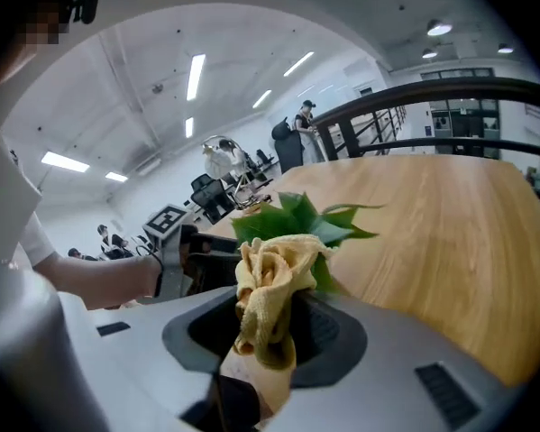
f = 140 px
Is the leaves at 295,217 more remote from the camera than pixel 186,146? No.
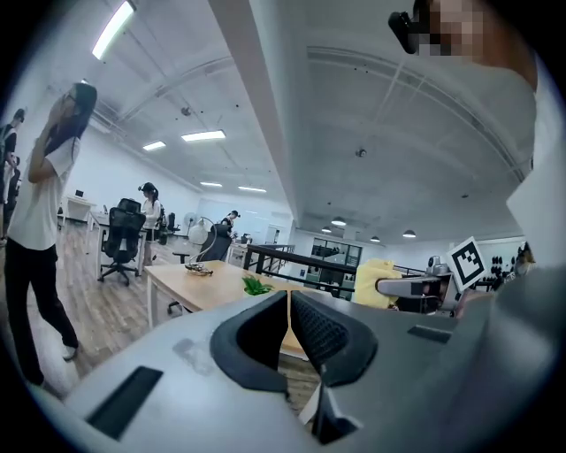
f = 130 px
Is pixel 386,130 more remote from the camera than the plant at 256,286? Yes.
